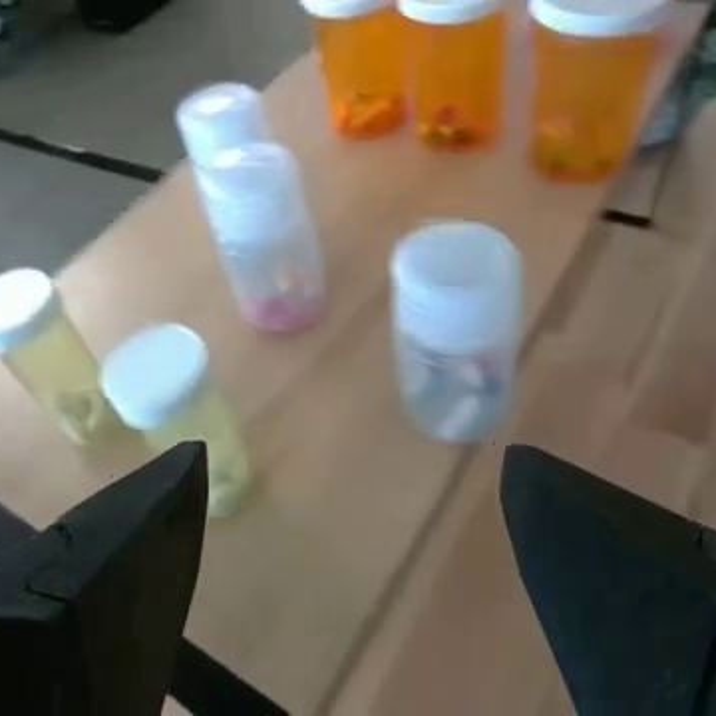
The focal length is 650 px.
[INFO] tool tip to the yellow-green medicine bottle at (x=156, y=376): 0.067 meters.
